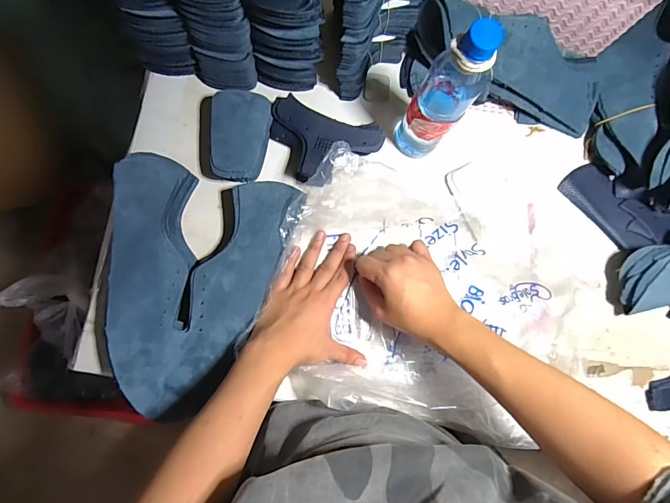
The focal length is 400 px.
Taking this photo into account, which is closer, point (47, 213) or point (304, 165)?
point (304, 165)

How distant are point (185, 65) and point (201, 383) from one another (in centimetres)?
40.4

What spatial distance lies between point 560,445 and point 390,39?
0.499 m

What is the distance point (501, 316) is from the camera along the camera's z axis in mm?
530

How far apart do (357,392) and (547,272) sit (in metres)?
0.299

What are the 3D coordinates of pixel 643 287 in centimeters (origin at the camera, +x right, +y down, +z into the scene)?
(38.7, 4.5, 50.5)

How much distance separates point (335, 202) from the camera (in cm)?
51.0

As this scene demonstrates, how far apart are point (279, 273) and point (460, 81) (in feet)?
0.980

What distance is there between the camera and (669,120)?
0.519m

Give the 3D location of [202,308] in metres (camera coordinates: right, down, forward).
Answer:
(-0.155, 0.067, 0.470)

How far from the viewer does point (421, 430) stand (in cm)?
41.9

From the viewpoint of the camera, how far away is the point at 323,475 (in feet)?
0.987

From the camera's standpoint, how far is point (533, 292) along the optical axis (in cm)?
49.3

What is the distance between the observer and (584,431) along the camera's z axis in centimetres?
31.5

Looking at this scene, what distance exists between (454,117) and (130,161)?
386 millimetres

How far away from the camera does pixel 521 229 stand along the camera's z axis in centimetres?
56.0

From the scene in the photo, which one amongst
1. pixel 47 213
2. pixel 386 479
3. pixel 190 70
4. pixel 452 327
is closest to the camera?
pixel 386 479

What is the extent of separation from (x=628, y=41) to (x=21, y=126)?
4.211ft

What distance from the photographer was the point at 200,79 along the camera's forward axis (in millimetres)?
547

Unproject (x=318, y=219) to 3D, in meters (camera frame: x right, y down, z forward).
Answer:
(-0.022, -0.042, 0.526)

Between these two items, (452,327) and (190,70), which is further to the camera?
(190,70)

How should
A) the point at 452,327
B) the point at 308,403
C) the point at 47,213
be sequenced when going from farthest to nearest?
the point at 47,213 > the point at 308,403 > the point at 452,327

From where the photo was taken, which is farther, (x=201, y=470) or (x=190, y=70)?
(x=190, y=70)
